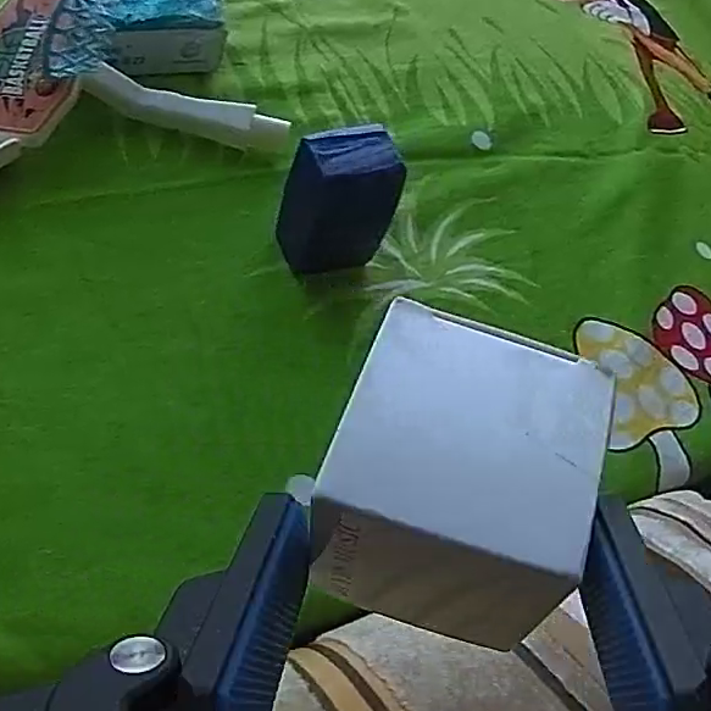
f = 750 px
Of right or left, which half of the picture contains the teal-topped packet near 172,28? Answer: left
To put the white carton near 470,472 at the image centre by turning the camera, should the camera turn left or right? Answer: right
